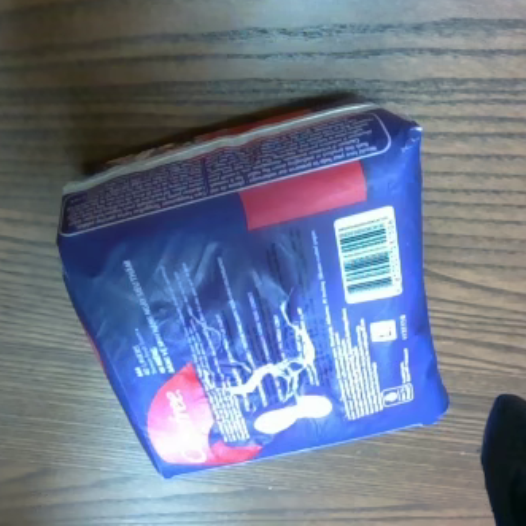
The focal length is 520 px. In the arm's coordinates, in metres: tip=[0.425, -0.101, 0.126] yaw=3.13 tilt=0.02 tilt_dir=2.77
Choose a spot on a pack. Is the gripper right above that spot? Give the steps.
Pack: pixel (239, 239)
Going straight down, the gripper lands at: (195, 244)
Gap right in the picture ≈ 0.013 m
Gap up in the picture ≈ 0.001 m
Picture right, in the arm's axes = (cos(yaw), sin(yaw)) = (cos(3.13), sin(3.13)) = (-1.000, 0.012)
Picture up, in the arm's axes = (-sin(yaw), cos(yaw)) = (-0.012, -1.000)
Move = gap right × picture right + gap up × picture up = 0.013 × (-1.000, 0.012) + 0.001 × (-0.012, -1.000) = (-0.013, -0.001) m
Goal = tip + move = (0.425, -0.101) + (-0.013, -0.001) = (0.412, -0.102) m
Distance to move = √((-0.013)² + (-0.001)²) = 0.013 m
Lined up (within 0.02 m)? 0.013 < 0.02, so yes
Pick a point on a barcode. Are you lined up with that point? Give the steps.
Barcode: pixel (366, 231)
Going straight down, the gripper lands at: (195, 244)
Gap right in the picture ≈ 0.052 m
Gap up in the picture ≈ 0.004 m
Picture right, in the arm's axes = (cos(yaw), sin(yaw)) = (cos(3.13), sin(3.13)) = (-1.000, 0.012)
Picture up, in the arm's axes = (-sin(yaw), cos(yaw)) = (-0.012, -1.000)
Move = gap right × picture right + gap up × picture up = 0.052 × (-1.000, 0.012) + 0.004 × (-0.012, -1.000) = (-0.052, -0.003) m
Goal = tip + move = (0.425, -0.101) + (-0.052, -0.003) = (0.373, -0.104) m
Distance to move = √((-0.052)² + (-0.003)²) = 0.052 m
Lined up (within 0.02 m)? 0.052 ≥ 0.02, so no
